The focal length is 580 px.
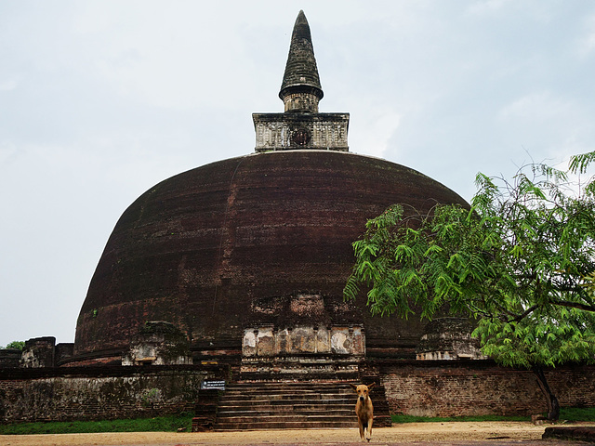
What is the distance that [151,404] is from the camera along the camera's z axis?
37.3 feet

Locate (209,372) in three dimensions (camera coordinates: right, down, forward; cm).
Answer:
(-177, 301, 1170)

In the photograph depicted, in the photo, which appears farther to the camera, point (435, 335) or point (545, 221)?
point (435, 335)

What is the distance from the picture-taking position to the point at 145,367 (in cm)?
1158

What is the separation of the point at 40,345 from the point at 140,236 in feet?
18.1

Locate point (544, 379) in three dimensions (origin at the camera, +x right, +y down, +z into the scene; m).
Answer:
(4.75, 3.02, 11.15)

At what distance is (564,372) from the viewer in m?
12.0

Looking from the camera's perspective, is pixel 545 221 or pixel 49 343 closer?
pixel 545 221

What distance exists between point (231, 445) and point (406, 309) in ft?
11.0

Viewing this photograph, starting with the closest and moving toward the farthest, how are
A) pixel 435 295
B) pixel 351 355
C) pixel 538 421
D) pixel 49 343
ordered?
pixel 435 295 → pixel 538 421 → pixel 351 355 → pixel 49 343

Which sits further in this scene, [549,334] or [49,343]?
[49,343]

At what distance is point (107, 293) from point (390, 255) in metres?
11.1

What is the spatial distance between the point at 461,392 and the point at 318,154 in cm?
977

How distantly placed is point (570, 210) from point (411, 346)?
338 inches

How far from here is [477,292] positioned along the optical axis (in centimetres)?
745

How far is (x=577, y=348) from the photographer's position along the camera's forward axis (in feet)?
36.8

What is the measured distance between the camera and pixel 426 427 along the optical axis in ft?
31.9

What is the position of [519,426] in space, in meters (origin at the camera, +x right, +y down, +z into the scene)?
(3.84, 3.52, 10.04)

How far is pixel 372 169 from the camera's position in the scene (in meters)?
18.8

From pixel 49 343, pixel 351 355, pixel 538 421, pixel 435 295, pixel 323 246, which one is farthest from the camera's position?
pixel 49 343

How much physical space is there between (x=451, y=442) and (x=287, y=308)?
7.44 metres

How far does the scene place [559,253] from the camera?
6.79 m

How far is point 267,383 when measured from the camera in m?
11.8
